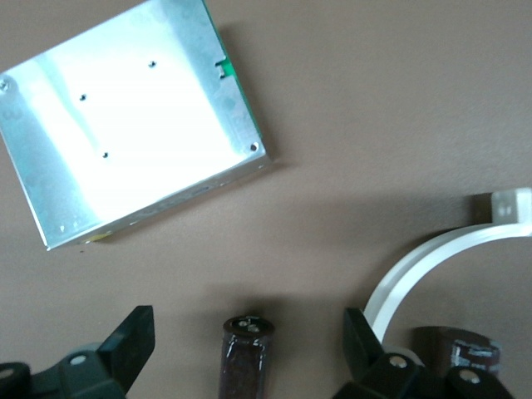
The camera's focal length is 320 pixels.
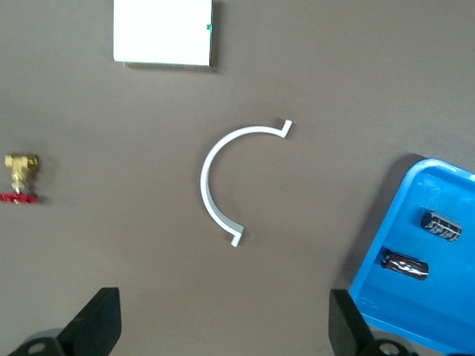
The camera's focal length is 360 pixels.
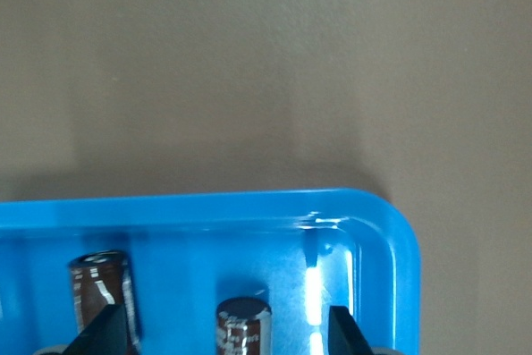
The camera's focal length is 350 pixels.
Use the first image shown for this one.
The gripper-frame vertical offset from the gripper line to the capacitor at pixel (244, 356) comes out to 23 mm down.
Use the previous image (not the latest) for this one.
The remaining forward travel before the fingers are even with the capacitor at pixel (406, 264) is 346 mm.
